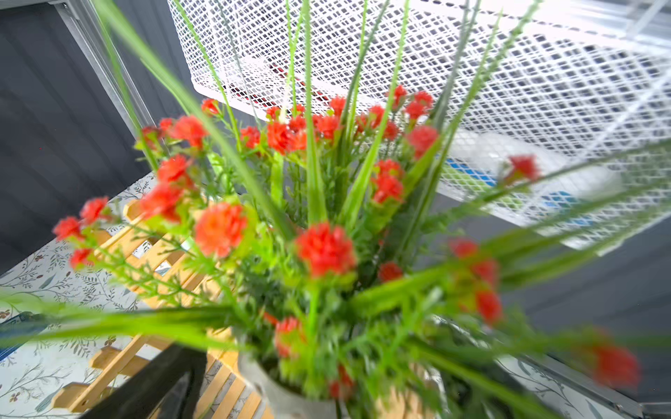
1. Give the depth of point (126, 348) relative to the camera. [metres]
0.278 m
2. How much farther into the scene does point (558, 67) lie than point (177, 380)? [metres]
0.067 m
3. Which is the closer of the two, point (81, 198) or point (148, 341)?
point (148, 341)
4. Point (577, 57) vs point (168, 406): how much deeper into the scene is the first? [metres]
0.058 m
